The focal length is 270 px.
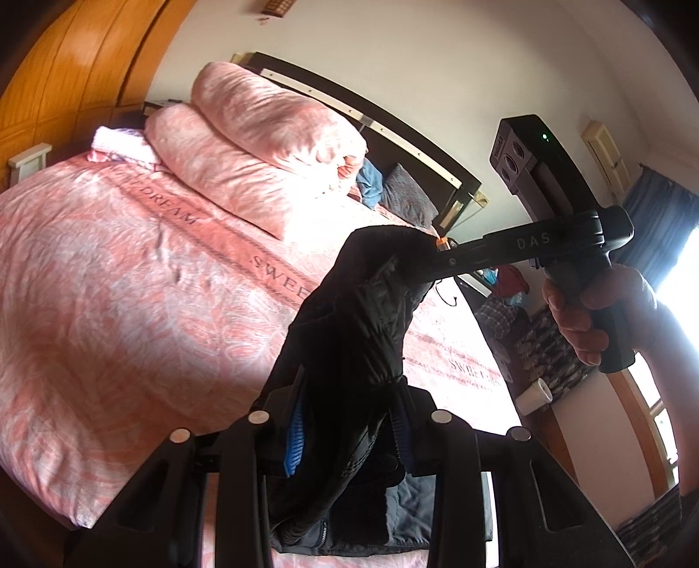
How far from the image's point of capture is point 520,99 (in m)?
1.378

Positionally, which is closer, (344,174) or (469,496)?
(469,496)

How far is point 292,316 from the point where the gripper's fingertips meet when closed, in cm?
40.4

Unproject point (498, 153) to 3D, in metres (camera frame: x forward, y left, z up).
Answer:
(0.185, -0.132, 0.127)

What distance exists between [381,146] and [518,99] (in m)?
1.290

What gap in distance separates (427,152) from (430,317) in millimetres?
1426

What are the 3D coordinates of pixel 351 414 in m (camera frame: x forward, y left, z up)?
(0.090, -0.001, -0.042)

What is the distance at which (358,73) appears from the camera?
137.7 cm

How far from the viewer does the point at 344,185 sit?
1.016 m

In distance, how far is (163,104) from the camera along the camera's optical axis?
1169mm

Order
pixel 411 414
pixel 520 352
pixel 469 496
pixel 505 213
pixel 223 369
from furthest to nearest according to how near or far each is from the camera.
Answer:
pixel 520 352, pixel 505 213, pixel 223 369, pixel 411 414, pixel 469 496

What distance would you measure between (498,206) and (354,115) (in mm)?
1381

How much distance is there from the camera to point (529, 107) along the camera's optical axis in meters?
1.405

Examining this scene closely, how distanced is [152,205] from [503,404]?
3.891ft

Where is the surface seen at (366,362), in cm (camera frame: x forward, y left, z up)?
(9.3, -0.6, -2.3)

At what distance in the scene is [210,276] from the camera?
465 millimetres

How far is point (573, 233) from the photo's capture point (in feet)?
0.359

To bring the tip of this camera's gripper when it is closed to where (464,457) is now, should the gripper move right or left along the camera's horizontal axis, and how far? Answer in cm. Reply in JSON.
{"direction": "right", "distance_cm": 3.1}

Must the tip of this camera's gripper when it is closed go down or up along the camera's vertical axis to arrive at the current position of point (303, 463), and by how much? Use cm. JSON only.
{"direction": "down", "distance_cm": 3.6}

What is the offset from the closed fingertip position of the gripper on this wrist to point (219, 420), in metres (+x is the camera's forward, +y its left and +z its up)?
(0.165, 0.170, -0.127)

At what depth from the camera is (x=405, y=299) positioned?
0.393ft

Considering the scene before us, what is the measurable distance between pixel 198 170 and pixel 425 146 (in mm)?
1632

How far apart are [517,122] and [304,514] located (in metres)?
0.275

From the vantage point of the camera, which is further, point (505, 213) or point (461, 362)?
point (505, 213)

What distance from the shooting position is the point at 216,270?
48.4cm

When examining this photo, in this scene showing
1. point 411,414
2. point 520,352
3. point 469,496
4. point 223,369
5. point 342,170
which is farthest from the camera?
point 520,352

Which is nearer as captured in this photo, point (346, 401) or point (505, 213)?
point (346, 401)
